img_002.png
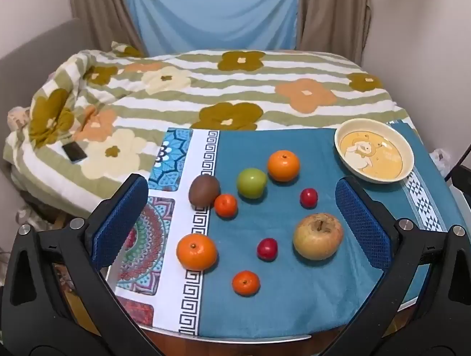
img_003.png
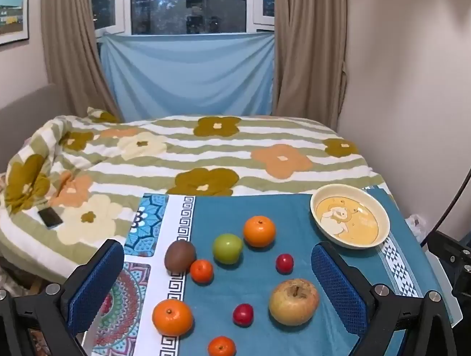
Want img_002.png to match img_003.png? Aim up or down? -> Up
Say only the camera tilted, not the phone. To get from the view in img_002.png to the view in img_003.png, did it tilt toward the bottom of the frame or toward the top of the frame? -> Toward the top of the frame
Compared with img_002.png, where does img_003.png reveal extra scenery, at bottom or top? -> Top
